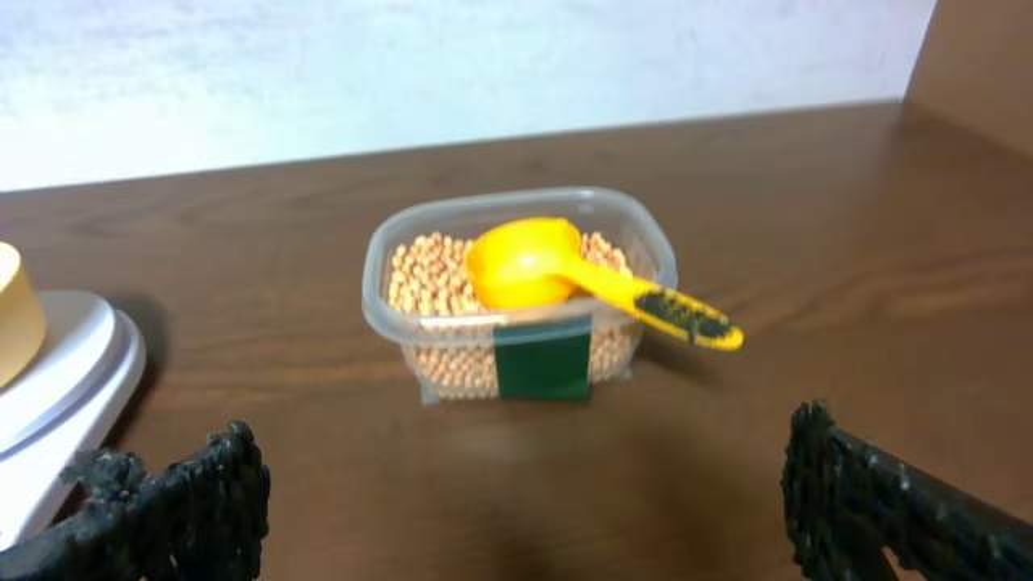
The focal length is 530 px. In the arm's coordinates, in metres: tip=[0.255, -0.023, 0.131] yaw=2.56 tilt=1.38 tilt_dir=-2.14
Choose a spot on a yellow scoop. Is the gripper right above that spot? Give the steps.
Yellow scoop: at (528, 268)
Spot straight below the gripper: below the image
Error right in the image ≈ 0.003 m
Error up in the image ≈ 0.172 m
Image right, in the arm's axes = (cos(yaw), sin(yaw)) = (cos(2.56), sin(2.56)) = (-0.836, 0.549)
Image up, in the arm's axes = (-sin(yaw), cos(yaw)) = (-0.549, -0.836)
Move = error right × image right + error up × image up = 0.003 × (-0.836, 0.549) + 0.172 × (-0.549, -0.836) = (-0.097, -0.142) m
Goal = tip + move = (0.255, -0.023) + (-0.097, -0.142) = (0.158, -0.165) m
Length of the move = √((-0.097)² + (-0.142)²) = 0.172 m
Lined up (within 0.02 m)? 0.172 ≥ 0.02, so no
